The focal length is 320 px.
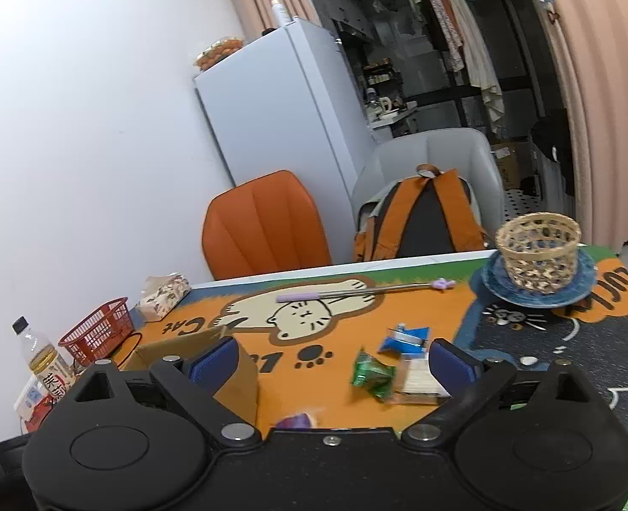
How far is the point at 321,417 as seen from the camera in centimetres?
31.1

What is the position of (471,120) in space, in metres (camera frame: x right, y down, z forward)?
(1.556, -1.369, 2.688)

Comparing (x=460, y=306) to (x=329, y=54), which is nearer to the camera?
(x=460, y=306)

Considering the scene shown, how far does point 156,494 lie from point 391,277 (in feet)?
1.67

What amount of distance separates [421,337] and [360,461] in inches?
12.50

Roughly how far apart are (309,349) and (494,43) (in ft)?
10.67

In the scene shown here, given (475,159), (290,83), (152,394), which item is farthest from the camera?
(290,83)

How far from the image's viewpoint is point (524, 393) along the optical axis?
7.1 cm

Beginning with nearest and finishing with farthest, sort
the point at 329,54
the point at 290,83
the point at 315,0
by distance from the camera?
1. the point at 290,83
2. the point at 329,54
3. the point at 315,0

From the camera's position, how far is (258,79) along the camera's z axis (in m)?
1.08

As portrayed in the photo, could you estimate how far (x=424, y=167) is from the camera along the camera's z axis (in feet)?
2.48

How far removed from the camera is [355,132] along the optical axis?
1239 mm

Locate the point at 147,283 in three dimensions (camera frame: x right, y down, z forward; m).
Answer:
(-0.406, 0.064, 0.697)

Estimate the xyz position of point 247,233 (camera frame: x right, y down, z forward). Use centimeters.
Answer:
(-26.1, -8.5, 122.8)

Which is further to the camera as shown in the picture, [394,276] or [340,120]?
[340,120]

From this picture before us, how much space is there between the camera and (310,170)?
1.19m

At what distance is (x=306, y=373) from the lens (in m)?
0.38

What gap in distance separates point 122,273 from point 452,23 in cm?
252.0

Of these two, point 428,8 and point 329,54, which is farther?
point 428,8

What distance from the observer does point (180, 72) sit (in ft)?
3.70

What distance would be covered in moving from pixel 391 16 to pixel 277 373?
3.51m

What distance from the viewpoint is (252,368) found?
1.197 feet

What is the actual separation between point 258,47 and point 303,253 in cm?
82.7
